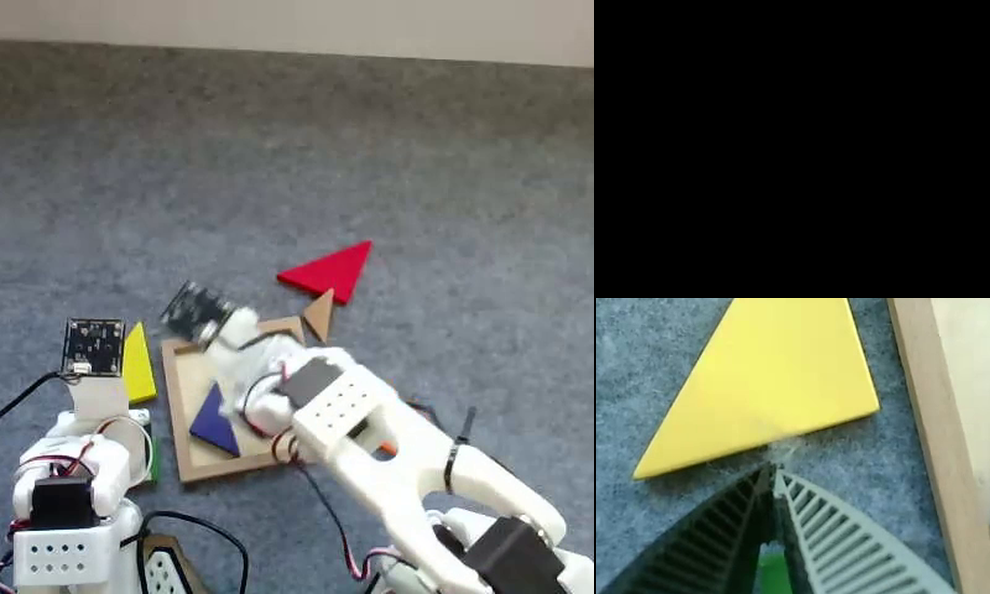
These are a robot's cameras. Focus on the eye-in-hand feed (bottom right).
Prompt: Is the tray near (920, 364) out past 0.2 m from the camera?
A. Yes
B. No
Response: B. No

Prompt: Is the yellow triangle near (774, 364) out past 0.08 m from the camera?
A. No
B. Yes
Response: B. Yes

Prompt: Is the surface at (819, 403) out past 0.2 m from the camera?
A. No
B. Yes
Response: A. No

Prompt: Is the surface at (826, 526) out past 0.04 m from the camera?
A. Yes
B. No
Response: A. Yes

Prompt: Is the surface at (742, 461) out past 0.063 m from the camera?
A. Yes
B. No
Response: A. Yes

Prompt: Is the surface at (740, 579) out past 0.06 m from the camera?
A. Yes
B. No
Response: A. Yes

